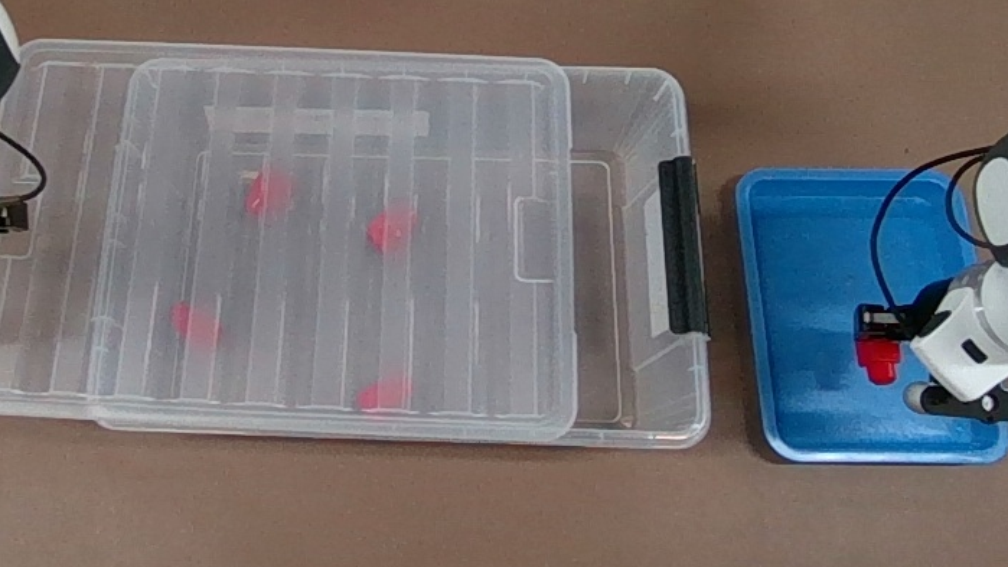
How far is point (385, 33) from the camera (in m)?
1.229
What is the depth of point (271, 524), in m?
1.019
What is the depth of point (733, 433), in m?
1.038
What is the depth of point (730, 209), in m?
1.124
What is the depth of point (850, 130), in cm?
117.3
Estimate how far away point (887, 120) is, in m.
1.173
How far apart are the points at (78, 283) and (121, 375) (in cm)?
10.5
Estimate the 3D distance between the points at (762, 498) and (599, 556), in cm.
19.1
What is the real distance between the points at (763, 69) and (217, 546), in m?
0.888
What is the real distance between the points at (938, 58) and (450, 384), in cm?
81.3
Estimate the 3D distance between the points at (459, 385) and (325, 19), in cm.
56.4
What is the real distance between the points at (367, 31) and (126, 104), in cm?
37.5
